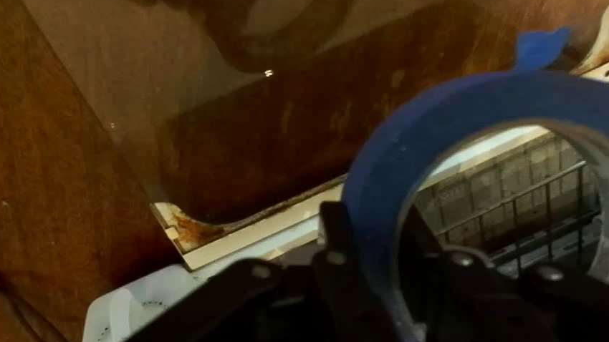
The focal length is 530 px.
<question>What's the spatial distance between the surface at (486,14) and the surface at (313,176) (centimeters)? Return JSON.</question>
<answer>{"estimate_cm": 13.4}</answer>
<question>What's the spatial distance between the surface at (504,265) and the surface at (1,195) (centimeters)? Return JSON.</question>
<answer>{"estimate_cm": 32.3}</answer>
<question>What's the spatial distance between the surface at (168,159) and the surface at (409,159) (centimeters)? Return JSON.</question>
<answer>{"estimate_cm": 17.0}</answer>
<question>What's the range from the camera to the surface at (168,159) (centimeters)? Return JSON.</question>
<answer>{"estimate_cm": 28.4}</answer>
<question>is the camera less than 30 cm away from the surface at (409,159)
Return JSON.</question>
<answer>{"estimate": true}</answer>
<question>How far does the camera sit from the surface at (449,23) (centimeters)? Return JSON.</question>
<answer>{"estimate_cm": 29.9}</answer>
